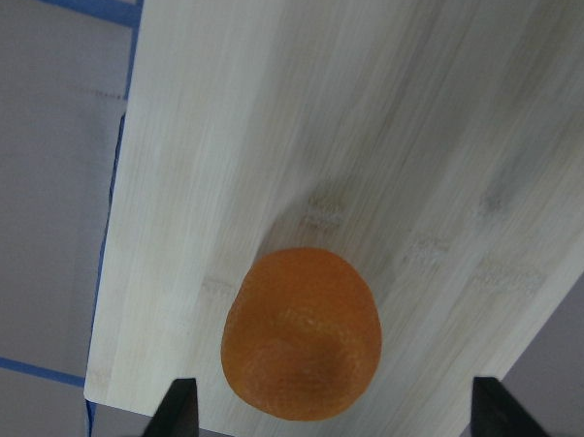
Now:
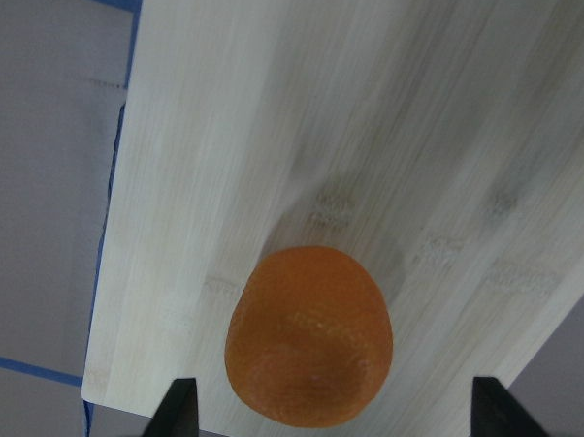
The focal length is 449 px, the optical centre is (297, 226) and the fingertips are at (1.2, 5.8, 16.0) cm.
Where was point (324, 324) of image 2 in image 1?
[315, 320]
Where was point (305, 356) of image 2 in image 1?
[296, 351]
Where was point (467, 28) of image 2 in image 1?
[448, 38]
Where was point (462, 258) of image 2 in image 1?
[449, 258]
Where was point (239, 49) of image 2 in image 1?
[233, 59]
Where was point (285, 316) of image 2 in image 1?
[277, 313]
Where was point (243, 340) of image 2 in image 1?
[237, 337]
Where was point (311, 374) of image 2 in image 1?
[303, 368]
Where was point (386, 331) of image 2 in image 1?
[374, 328]
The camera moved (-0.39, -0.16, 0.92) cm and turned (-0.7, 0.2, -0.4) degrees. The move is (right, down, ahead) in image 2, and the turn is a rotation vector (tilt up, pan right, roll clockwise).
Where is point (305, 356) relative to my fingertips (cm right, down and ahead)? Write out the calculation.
Match in image 1: (296, 351)
Lens distortion: small
Corrected for the turn = (296, 351) rotated by (0.7, -0.2, 0.4) degrees = (294, 345)
Parallax in x = 294 - 305 = -11 px
Pixels from centre = 294 - 297 = -3 px
Depth = (focal length * move right - pixels from centre * move ahead) / parallax = (449 * (-0.39) - (-3) * 0.92) / (-11) = (-175.11 - (-2.76)) / (-11) = -172.35 / (-11) = 15.7 cm
Right of the camera = (x - centre x) * depth / focal length = (305 - 297) * 15.7 / 449 = 0.3 cm
Down from the camera = (y - centre y) * depth / focal length = (356 - 226) * 15.7 / 449 = 4.5 cm
From the fingertips = (right, down, depth) - fingertips = (0.3, 4.5, 15.7) - (1.2, 5.8, 16.0) = (-0.9, -1.3, -0.3) cm
Would the fingertips close on that exact spot? maybe
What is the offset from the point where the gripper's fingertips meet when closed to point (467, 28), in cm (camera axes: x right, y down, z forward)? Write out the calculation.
Match in image 1: (448, 38)
Lens distortion: small
Corrected for the turn = (448, 38) rotated by (0.7, -0.2, 0.4) degrees = (448, 33)
Parallax in x = 448 - 467 = -19 px
Pixels from centre = 448 - 297 = 151 px
Depth = (focal length * move right - pixels from centre * move ahead) / parallax = (449 * (-0.39) - 151 * 0.92) / (-19) = (-175.11 - 138.92) / (-19) = -314.03 / (-19) = 16.5 cm
Right of the camera = (x - centre x) * depth / focal length = (467 - 297) * 16.5 / 449 = 6.2 cm
Down from the camera = (y - centre y) * depth / focal length = (28 - 226) * 16.5 / 449 = -7.3 cm
From the fingertips = (right, down, depth) - fingertips = (6.2, -7.3, 16.5) - (1.2, 5.8, 16.0) = (5.0, -13.1, 0.5) cm
Would the fingertips close on that exact spot? no
